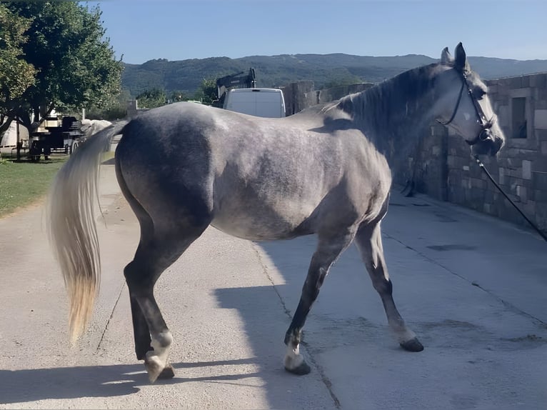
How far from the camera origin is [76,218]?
4.12m

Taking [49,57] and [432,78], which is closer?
[432,78]

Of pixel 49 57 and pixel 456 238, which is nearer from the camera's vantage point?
pixel 456 238

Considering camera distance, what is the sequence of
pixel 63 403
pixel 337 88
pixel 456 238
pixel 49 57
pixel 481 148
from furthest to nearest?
pixel 49 57 > pixel 337 88 > pixel 456 238 > pixel 481 148 > pixel 63 403

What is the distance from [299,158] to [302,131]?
232 millimetres

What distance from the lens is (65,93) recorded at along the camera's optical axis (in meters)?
25.7

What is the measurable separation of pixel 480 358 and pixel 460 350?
7.7 inches

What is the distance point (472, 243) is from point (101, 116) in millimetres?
45815

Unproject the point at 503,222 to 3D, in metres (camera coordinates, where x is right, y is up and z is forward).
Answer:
(3.88, -0.29, 10.91)

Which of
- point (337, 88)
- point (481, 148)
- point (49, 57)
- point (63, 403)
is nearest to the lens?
point (63, 403)

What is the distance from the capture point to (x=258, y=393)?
13.0 ft

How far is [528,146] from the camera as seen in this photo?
10133mm

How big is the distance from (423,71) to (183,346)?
271 centimetres

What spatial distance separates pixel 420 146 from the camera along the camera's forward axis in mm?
15438

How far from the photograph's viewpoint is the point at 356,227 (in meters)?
4.32

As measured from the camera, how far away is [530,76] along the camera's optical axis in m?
10.1

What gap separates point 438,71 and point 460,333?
205 cm

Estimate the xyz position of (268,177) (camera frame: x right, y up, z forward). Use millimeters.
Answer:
(-33, 171, 4035)

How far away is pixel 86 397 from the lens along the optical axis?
387 cm

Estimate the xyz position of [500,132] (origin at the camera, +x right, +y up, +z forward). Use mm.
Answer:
(1720, 548, 4898)

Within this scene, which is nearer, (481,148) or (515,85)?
(481,148)

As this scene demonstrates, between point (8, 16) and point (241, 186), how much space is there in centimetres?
1647

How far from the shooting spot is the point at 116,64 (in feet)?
95.0
